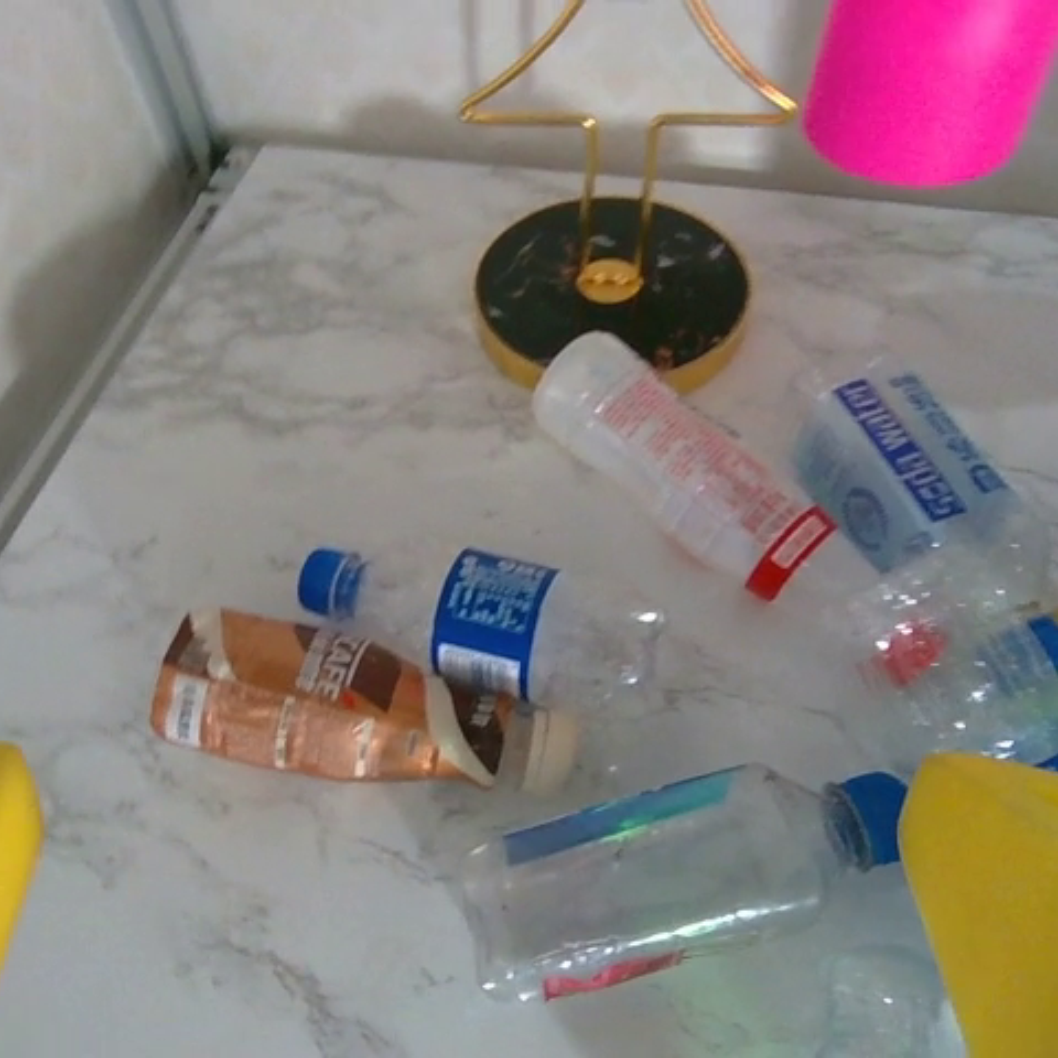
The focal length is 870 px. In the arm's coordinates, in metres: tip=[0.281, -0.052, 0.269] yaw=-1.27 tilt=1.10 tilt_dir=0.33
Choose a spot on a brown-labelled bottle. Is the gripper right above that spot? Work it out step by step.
Brown-labelled bottle: at (318, 706)
Going straight down, the gripper lands at: (504, 990)
Error right in the picture ≈ -0.068 m
Error up in the picture ≈ 0.092 m
Picture right, in the arm's axes = (cos(yaw), sin(yaw)) = (cos(-1.27), sin(-1.27)) = (0.296, -0.955)
Picture up, in the arm's axes = (-sin(yaw), cos(yaw)) = (0.955, 0.296)
Move = error right × picture right + error up × picture up = -0.068 × (0.296, -0.955) + 0.092 × (0.955, 0.296) = (0.068, 0.092) m
New position = tip + move = (0.281, -0.052) + (0.068, 0.092) = (0.349, 0.040) m
Distance to move = √(0.068² + 0.092²) = 0.114 m
Lined up (within 0.02 m)? 0.114 ≥ 0.02, so no
